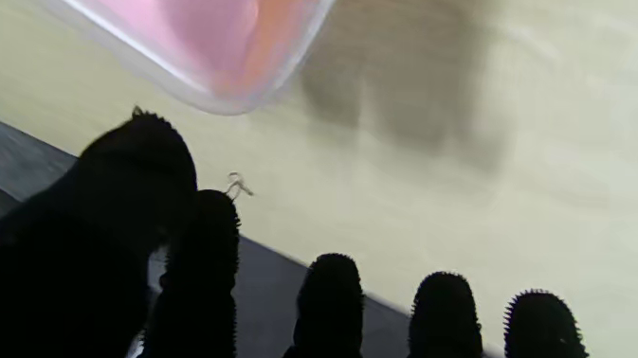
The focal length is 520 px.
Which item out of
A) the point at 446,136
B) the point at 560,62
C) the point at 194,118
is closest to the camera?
the point at 560,62

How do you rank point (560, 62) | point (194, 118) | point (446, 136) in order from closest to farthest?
point (560, 62), point (446, 136), point (194, 118)

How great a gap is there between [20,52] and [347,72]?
0.230 m

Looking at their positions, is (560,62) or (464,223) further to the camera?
(464,223)

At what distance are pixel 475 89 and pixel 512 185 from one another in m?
0.048

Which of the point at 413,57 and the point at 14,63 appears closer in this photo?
the point at 413,57

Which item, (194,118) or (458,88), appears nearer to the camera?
(458,88)

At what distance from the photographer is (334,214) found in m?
0.288

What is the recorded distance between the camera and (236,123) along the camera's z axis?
10.32 inches

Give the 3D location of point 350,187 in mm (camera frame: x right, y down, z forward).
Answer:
(15, 4, 260)

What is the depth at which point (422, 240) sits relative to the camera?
269 mm

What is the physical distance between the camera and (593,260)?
225mm

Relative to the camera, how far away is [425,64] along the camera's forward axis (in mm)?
184

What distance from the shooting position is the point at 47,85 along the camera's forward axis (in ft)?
1.075

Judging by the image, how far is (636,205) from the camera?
0.633ft

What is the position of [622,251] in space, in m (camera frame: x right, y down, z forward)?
(0.115, 0.028, 0.213)

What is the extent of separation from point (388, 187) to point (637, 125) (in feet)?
0.340

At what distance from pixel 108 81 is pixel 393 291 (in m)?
0.213

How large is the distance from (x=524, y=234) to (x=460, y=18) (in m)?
0.107

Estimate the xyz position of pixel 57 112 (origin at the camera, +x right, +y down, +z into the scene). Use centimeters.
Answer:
(-18.8, -4.8, 35.3)

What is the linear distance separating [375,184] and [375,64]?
0.071m

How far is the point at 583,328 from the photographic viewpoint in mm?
264

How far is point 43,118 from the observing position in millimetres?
375
